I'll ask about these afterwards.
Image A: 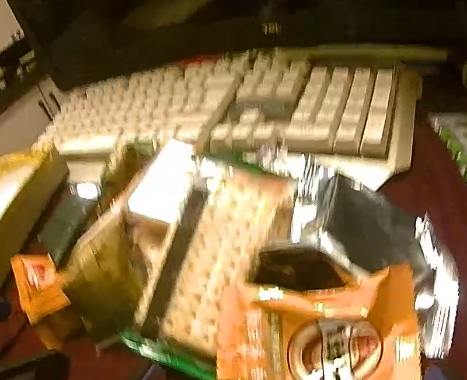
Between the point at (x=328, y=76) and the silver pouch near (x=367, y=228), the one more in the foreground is the silver pouch near (x=367, y=228).
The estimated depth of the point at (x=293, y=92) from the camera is thirty centimetres.
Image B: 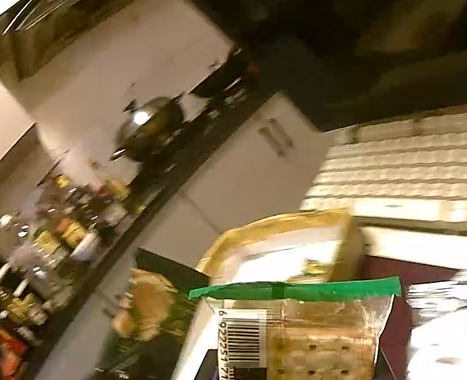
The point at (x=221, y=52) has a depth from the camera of one hundred seventy-seven centimetres.
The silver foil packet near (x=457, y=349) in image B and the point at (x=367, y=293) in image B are twelve centimetres apart.
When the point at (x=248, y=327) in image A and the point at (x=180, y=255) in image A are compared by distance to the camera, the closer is the point at (x=248, y=327) in image A.
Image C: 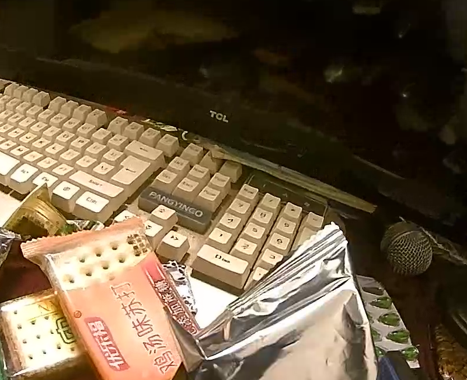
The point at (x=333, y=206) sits thirty-four centimetres from the camera.
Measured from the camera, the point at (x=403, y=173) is thirty centimetres away.
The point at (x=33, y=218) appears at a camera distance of twenty centimetres.
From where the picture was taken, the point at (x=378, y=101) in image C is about twenty-eight centimetres away.
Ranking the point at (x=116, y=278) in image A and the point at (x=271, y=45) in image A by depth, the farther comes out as the point at (x=271, y=45) in image A.
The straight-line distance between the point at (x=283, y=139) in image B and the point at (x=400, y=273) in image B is one hundred five centimetres.
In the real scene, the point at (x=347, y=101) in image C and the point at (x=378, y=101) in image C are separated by three centimetres, point to point.
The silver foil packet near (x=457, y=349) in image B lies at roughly sixteen centimetres from the camera.
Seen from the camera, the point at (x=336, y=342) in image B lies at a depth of nine centimetres.
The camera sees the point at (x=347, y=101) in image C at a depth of twenty-nine centimetres.
